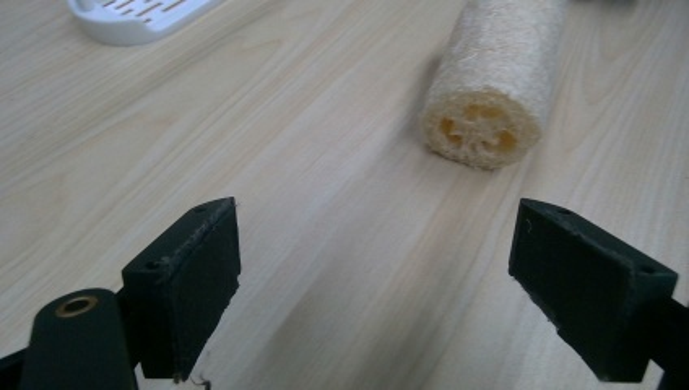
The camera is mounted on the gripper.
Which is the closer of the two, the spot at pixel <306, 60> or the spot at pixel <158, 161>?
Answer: spot at pixel <158, 161>
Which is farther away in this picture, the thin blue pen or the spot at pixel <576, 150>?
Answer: Can't see any thin blue pen.
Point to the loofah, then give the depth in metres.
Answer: <488, 90>, 0.124 meters
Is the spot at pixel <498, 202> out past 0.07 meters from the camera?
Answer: Yep.
